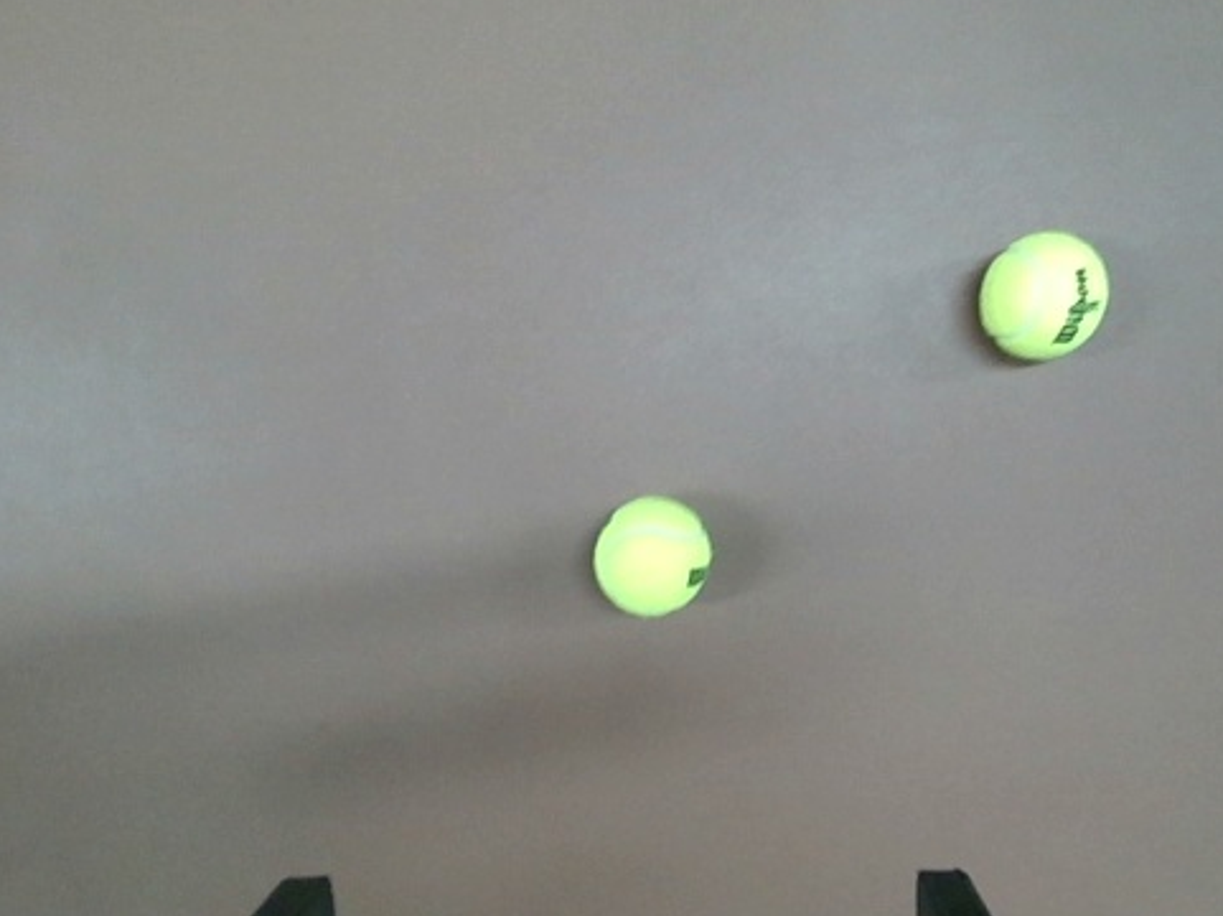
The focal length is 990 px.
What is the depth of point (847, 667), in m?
0.617
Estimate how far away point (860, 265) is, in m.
0.585
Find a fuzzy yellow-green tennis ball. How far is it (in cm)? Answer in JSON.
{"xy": [1046, 288], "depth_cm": 53.2}
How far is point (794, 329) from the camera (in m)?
0.591
